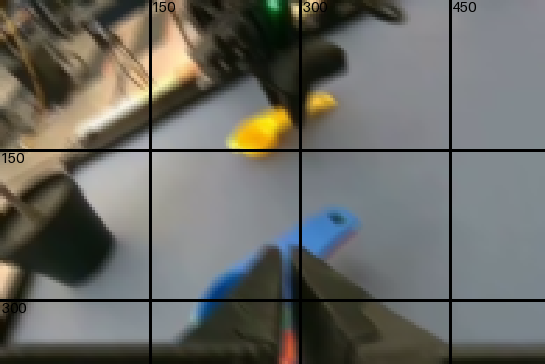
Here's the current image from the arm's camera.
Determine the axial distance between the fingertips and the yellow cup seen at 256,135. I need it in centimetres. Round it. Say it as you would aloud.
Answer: thirty-seven centimetres
